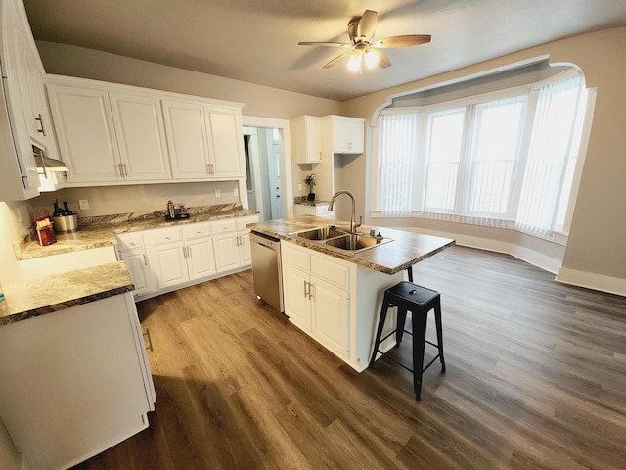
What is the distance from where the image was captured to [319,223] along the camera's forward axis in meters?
2.76

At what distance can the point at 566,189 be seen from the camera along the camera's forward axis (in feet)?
11.3

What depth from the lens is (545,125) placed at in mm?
3705

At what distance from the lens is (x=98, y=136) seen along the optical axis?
2.70m

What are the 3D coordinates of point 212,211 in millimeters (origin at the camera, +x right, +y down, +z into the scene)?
(-1495, -343, 3844)

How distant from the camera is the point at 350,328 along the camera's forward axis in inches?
74.3

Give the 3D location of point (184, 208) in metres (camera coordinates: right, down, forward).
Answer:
(-1.82, -0.38, 3.64)

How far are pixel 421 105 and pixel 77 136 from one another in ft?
17.4

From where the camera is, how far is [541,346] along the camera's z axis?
7.11 ft

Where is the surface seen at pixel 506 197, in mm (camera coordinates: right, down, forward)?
(3261, -636, 4352)

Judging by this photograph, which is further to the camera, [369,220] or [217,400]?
[369,220]

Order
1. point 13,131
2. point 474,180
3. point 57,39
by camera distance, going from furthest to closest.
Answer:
point 474,180, point 57,39, point 13,131

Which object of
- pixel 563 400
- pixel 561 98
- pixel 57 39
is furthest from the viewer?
pixel 561 98

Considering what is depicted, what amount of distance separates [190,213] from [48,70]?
1.97 meters

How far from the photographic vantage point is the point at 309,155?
14.6ft

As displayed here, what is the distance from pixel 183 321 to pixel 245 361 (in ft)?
3.25

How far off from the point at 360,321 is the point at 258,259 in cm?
136

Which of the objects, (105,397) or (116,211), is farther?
(116,211)

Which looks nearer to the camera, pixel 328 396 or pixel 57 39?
pixel 328 396

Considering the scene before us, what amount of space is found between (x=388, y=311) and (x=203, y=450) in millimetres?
1504

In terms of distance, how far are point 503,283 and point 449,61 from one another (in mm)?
2978

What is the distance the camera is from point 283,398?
174cm

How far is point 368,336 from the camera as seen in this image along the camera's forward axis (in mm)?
1962
